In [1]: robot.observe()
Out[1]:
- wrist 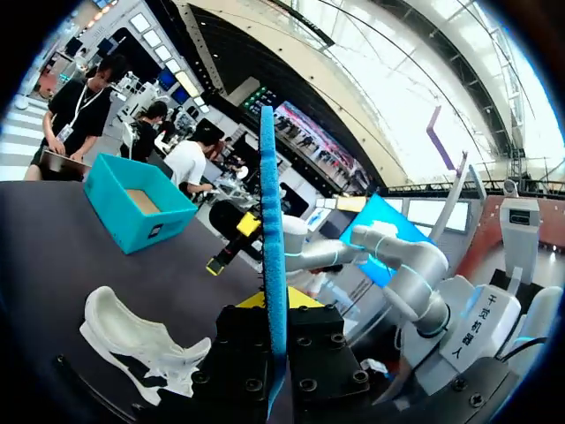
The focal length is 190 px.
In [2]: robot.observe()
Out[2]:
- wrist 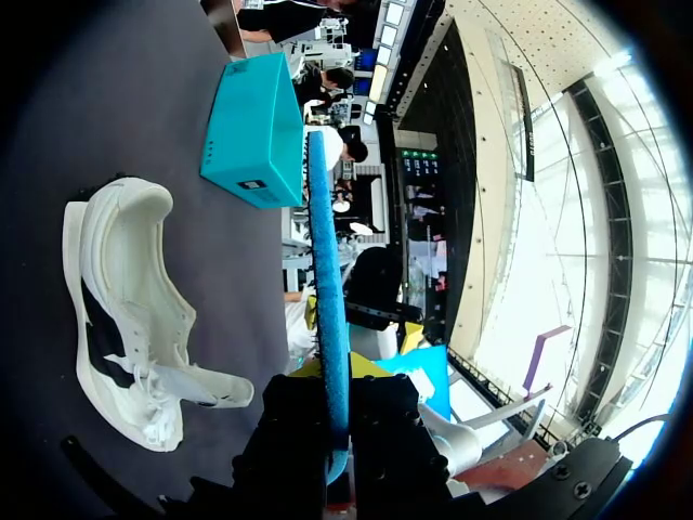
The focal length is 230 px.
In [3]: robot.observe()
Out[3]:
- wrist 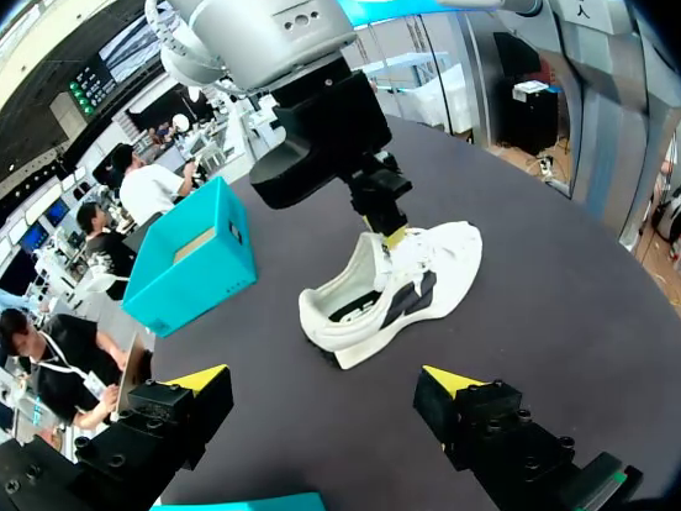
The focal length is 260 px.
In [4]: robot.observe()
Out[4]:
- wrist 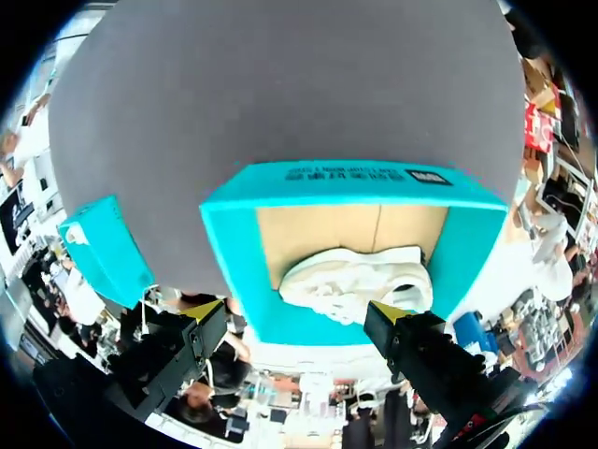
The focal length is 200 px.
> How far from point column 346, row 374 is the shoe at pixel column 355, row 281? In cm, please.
about 401.1 cm
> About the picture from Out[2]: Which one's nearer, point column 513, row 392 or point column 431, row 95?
point column 513, row 392
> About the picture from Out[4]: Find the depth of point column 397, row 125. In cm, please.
about 23.6 cm
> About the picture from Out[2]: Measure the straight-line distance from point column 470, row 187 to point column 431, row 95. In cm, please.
about 351.4 cm
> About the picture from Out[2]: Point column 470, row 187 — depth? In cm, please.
about 528.0 cm
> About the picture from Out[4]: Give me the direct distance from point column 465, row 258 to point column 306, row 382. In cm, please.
about 409.3 cm
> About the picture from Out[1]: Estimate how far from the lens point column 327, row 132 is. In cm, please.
about 646.3 cm
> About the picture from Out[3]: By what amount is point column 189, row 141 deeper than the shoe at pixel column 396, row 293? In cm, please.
about 312.5 cm
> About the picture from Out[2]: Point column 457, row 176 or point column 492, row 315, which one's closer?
point column 492, row 315
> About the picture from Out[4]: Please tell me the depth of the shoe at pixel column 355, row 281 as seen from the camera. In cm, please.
about 30.1 cm
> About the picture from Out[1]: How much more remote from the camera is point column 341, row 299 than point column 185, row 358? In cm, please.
about 204.9 cm
